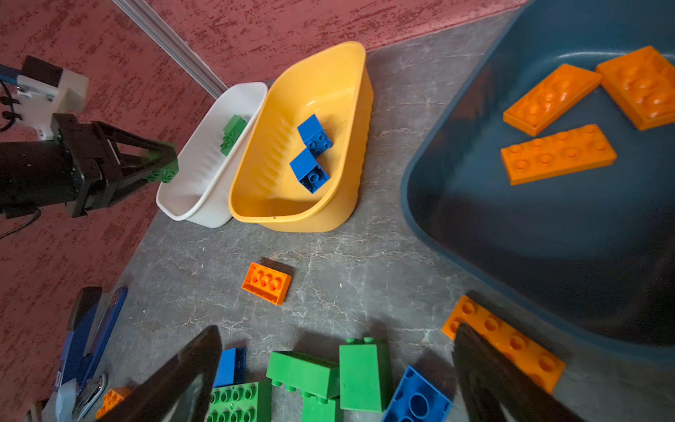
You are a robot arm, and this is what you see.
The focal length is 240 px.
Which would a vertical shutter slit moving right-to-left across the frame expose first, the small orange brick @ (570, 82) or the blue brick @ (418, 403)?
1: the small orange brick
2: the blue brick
1
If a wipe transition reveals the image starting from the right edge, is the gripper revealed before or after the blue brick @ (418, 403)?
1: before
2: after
2
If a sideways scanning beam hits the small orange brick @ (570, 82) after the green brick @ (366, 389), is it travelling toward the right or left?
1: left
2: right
2
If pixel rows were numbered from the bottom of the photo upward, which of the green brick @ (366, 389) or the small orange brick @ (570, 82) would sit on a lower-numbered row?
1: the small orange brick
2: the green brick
2
